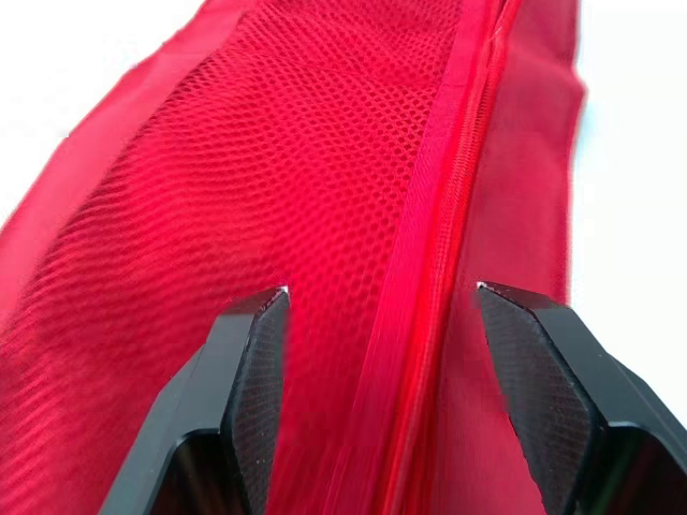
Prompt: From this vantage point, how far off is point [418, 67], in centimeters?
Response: approximately 16.9 cm

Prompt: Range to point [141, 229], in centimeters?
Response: approximately 12.5 cm

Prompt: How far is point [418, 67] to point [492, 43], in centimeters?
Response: approximately 3.2 cm

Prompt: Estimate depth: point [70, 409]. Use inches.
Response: approximately 3.9 in

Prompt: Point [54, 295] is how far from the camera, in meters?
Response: approximately 0.109 m

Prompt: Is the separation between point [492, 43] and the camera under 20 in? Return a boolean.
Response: true

